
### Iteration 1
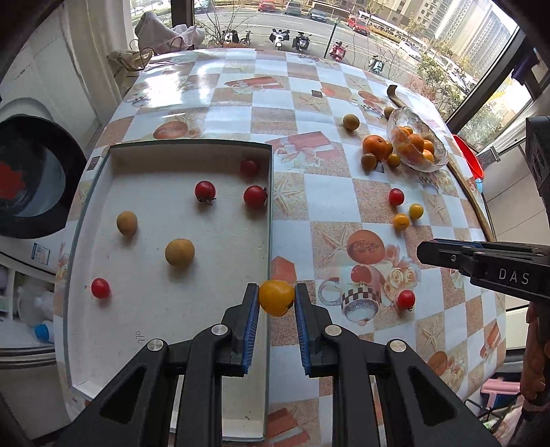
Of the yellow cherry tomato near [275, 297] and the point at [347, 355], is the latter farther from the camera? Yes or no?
No

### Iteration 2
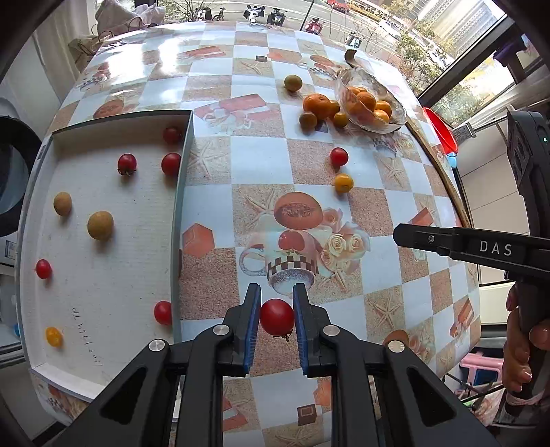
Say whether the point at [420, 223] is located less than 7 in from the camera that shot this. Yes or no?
No
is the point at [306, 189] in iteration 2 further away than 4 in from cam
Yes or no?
Yes

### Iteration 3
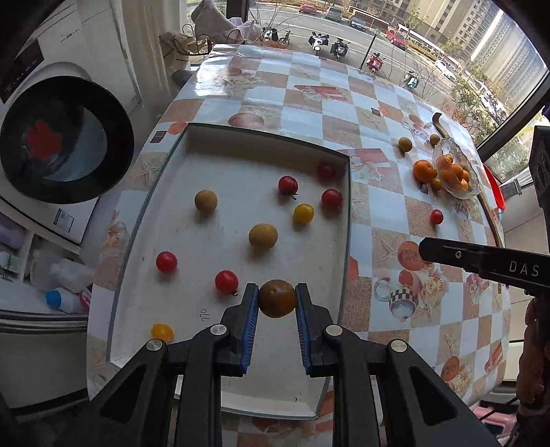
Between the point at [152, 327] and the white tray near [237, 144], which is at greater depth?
white tray near [237, 144]
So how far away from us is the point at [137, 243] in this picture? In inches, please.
7.2
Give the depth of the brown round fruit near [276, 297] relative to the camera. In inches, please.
4.3

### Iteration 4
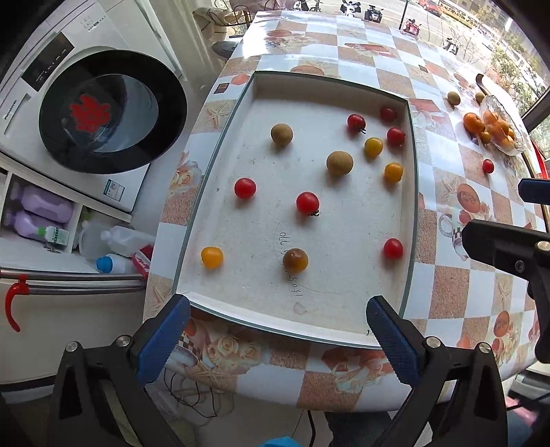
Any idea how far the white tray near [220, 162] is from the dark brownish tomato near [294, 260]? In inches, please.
5.2
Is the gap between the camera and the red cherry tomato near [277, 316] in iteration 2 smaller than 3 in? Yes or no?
No
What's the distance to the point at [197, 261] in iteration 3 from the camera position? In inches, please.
8.0
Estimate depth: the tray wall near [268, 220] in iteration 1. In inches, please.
7.3
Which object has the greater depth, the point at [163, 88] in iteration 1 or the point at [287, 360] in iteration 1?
point at [163, 88] in iteration 1
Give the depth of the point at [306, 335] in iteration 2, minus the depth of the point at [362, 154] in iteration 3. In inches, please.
-8.3
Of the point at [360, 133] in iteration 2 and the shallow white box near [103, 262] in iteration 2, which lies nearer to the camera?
shallow white box near [103, 262] in iteration 2
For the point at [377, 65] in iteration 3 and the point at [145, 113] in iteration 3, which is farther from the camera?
point at [377, 65] in iteration 3
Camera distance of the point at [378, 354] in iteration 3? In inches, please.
2.5
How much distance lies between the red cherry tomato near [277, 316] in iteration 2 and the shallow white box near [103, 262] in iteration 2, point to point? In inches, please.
6.7
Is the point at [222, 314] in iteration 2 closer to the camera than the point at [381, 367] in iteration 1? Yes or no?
No
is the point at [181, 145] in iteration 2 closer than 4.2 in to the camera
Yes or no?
No
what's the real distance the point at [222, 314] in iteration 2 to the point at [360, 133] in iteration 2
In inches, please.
11.8
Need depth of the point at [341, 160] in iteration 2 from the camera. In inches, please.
9.2
